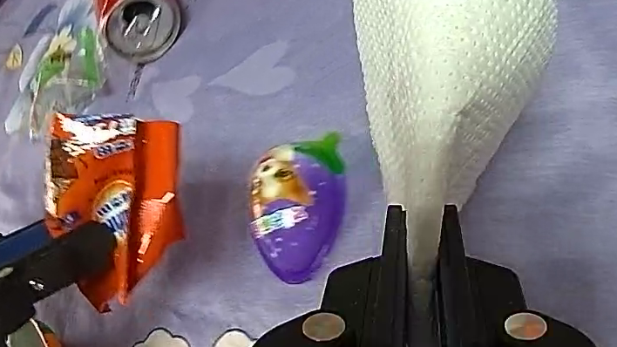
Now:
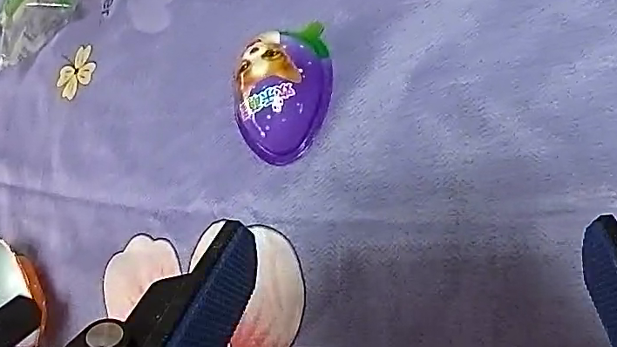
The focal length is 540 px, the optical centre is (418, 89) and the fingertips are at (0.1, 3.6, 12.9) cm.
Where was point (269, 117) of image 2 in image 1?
[281, 239]
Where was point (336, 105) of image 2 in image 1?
[349, 228]
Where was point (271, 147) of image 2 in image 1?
[283, 266]
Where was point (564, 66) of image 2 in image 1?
[584, 204]
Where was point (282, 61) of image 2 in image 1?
[294, 183]
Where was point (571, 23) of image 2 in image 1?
[595, 154]
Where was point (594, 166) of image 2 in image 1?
[608, 314]
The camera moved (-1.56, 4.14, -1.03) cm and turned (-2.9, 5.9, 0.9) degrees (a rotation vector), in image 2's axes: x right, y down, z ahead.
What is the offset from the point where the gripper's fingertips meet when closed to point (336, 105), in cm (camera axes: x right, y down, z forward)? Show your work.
Match in image 1: (349, 228)
Lens distortion: small
Corrected for the turn = (349, 228) rotated by (2.9, -5.9, -0.9) degrees = (295, 203)
Disparity in y = 203 - 105 = 98 px
Pixels from centre = 203 - 89 = 114 px
Depth = (focal length * move down - pixels from centre * move ahead) / disparity = (540 * 4.14 - 114 * (-1.03)) / 98 = (2235.6 - (-117.42)) / 98 = 2353.02 / 98 = 24.0 cm
Right of the camera = (x - centre x) * depth / focal length = (336 - 418) * 24.0 / 540 = -3.6 cm
Down from the camera = (y - centre y) * depth / focal length = (105 - 89) * 24.0 / 540 = 0.7 cm
From the fingertips = (right, down, depth) - fingertips = (-3.6, 0.7, 24.0) - (0.1, 3.6, 12.9) = (-3.7, -2.9, 11.1) cm
Between the fingers? no
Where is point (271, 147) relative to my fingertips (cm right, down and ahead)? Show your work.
Match in image 1: (283, 266)
Lens distortion: too large to triangulate
Depth by eye ~ 22.5 cm
Right of the camera ~ -6.3 cm
Down from the camera ~ 2.5 cm
From the fingertips = (right, down, depth) - fingertips = (-6.3, 2.5, 22.5) - (0.1, 3.6, 12.9) = (-6.4, -1.1, 9.6) cm
Between the fingers? no
